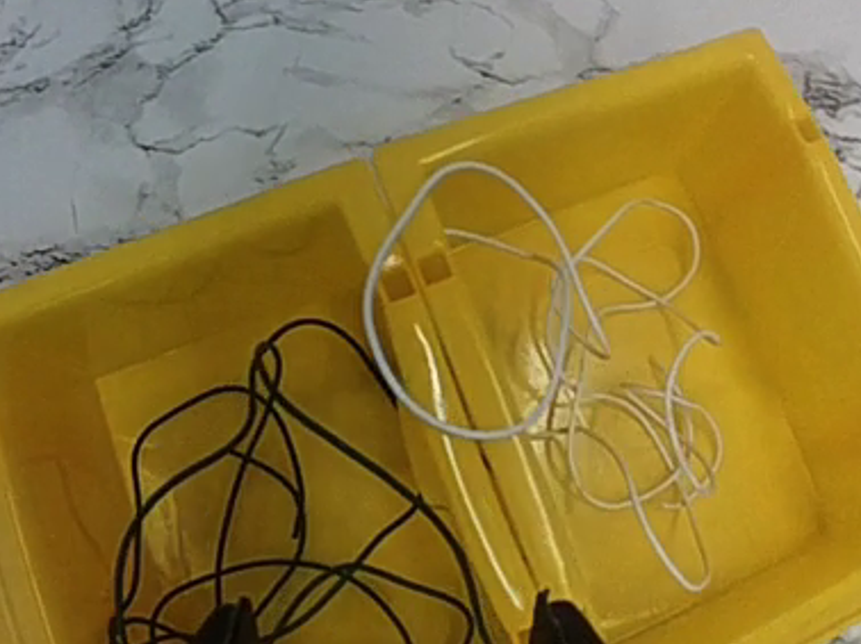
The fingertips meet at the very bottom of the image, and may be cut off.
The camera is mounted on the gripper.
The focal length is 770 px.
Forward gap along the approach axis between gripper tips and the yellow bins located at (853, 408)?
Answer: approx. 96 mm
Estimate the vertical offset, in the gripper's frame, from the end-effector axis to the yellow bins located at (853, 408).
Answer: 40 mm down
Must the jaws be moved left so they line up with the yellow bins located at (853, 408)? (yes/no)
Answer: no
